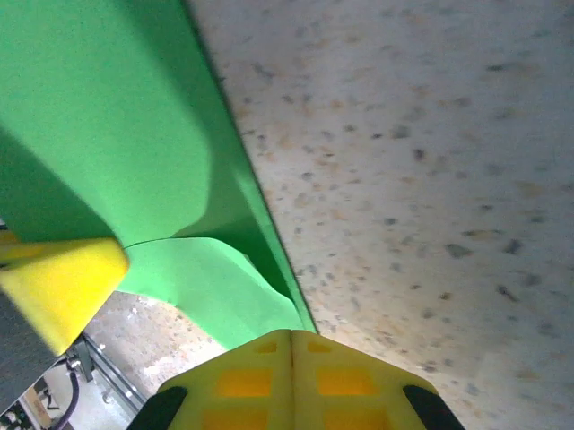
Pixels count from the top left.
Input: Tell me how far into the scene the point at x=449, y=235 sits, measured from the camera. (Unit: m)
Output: 0.071
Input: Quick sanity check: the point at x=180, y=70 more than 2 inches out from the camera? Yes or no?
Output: Yes
